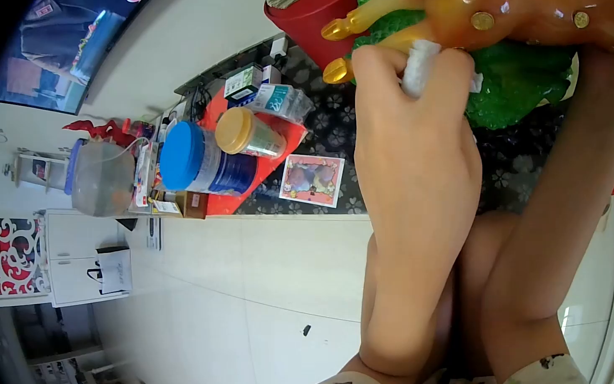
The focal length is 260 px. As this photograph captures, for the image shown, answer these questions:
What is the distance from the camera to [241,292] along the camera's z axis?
3.691 ft

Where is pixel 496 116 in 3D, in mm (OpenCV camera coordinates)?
(116, -53, 125)

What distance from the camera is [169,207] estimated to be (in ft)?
1.91

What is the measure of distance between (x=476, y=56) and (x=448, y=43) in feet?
0.10

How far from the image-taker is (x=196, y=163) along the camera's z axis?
1.360ft

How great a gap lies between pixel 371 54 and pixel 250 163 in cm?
43.6

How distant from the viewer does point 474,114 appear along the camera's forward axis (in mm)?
129

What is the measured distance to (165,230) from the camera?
1559 mm

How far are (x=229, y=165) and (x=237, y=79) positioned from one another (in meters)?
0.19

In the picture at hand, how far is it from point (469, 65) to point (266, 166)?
1.539 ft

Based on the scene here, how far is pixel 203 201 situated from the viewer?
62.9 centimetres

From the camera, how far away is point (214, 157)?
446mm

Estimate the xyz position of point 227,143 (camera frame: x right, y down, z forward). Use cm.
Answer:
(-13.5, -8.2, 41.6)

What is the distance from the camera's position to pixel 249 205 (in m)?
0.56

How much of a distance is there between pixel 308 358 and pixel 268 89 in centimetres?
94.4

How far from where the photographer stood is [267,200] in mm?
529

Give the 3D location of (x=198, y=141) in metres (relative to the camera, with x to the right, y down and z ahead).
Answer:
(-0.192, -0.090, 0.418)
